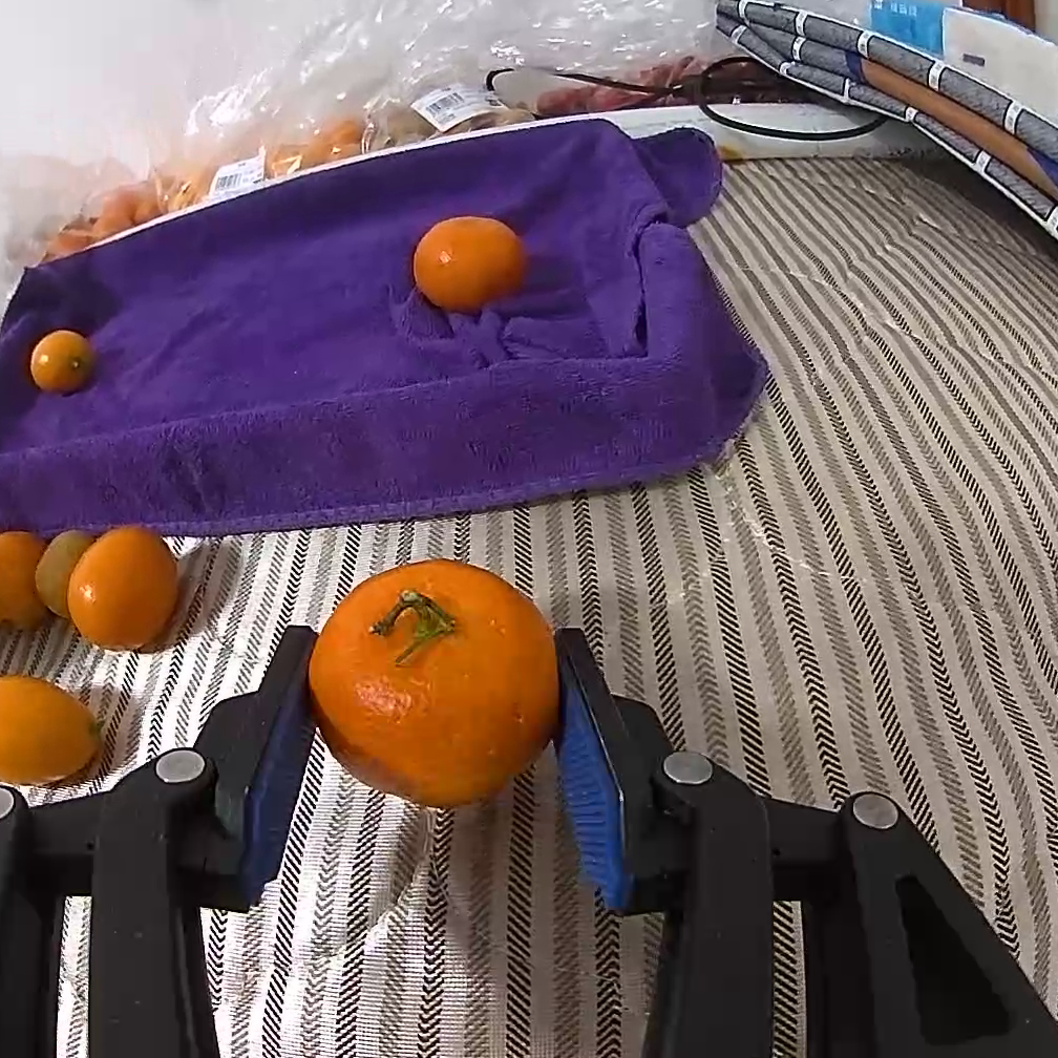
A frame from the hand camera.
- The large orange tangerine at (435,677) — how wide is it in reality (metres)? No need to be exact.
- 0.04 metres
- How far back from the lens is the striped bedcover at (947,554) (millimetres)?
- 120 millimetres
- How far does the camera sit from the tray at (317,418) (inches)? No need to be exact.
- 6 inches
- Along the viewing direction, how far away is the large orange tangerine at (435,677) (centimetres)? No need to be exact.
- 9 centimetres
